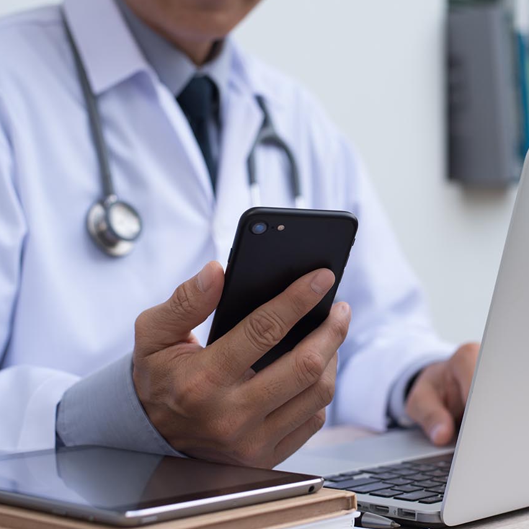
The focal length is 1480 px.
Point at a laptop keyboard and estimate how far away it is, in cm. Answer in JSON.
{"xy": [399, 479], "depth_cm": 100.9}
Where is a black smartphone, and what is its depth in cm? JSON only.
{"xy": [281, 265], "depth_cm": 89.6}
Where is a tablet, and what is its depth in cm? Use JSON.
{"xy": [110, 484], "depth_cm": 82.9}
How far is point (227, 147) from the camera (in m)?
1.440
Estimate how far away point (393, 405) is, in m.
1.360
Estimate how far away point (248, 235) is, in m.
0.861
